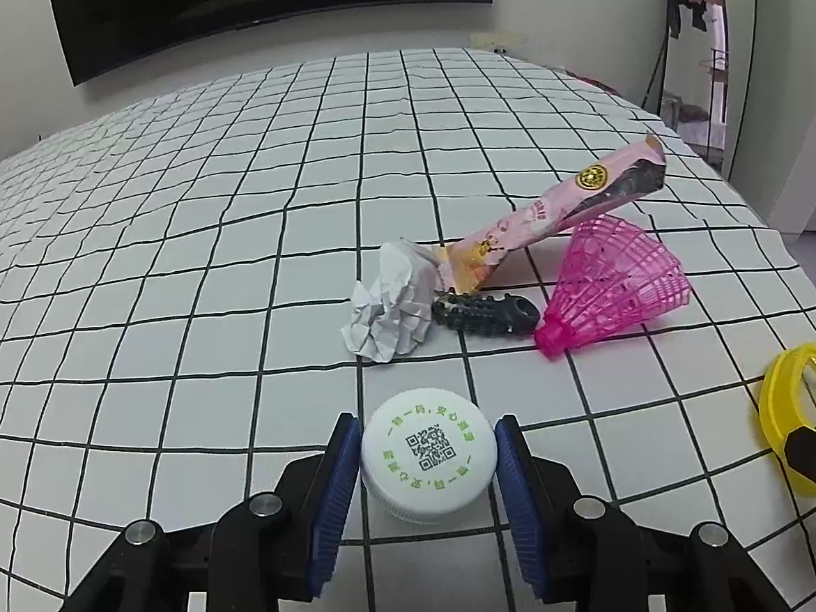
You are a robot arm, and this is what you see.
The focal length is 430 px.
I need the width of the white cap @ x=428, y=447. Measure in metres. Return JSON. -> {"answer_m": 0.039}
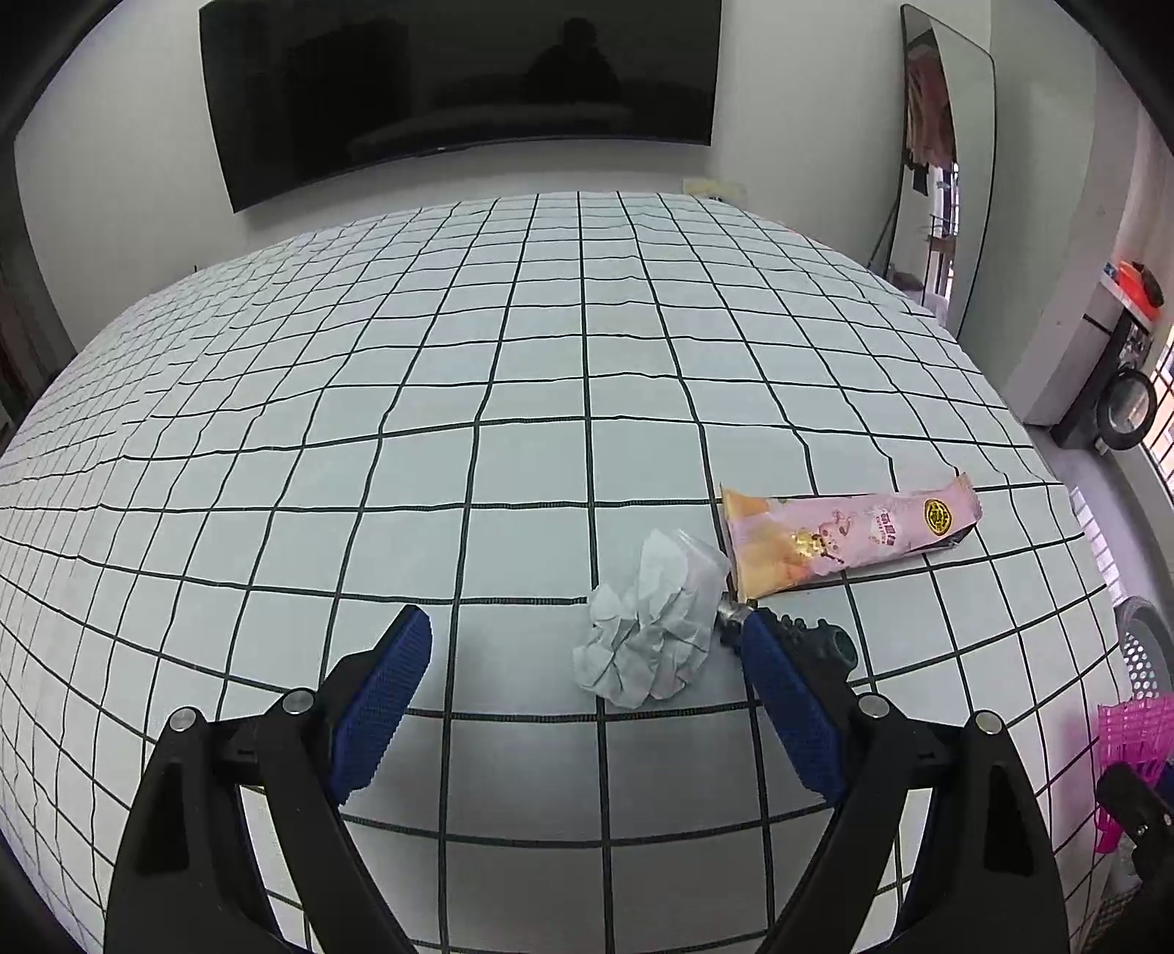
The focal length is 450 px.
I need the width of the white paper @ x=646, y=647. Measure in metres. Return JSON. -> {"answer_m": 0.036}
